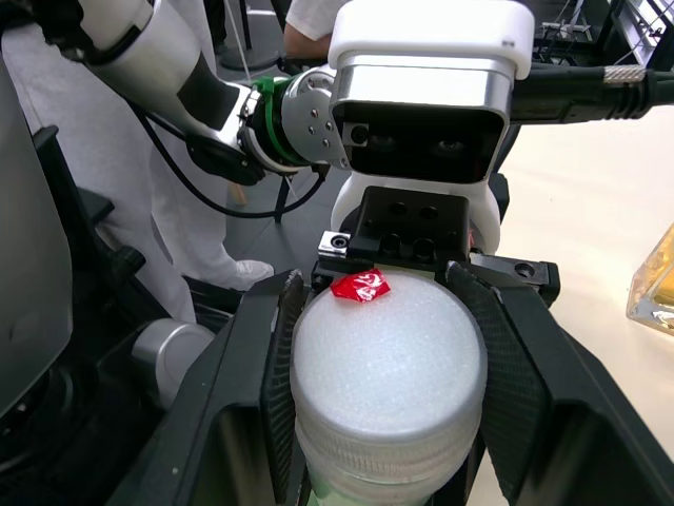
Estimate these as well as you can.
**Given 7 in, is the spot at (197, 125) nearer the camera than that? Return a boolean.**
false

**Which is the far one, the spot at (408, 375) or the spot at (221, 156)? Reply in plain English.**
The spot at (221, 156), it's more distant.

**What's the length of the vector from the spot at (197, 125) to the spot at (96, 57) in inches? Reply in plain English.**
It's about 2.8 in.

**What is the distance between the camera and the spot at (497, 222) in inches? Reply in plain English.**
About 6.1 in.

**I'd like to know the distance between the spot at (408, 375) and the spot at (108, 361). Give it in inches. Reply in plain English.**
That's roughly 15.9 in.

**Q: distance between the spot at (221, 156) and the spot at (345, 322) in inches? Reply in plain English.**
They're about 9.8 in apart.

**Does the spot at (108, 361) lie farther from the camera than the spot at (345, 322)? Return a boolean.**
true

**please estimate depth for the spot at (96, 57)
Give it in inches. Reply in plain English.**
Estimated at 9.4 in.

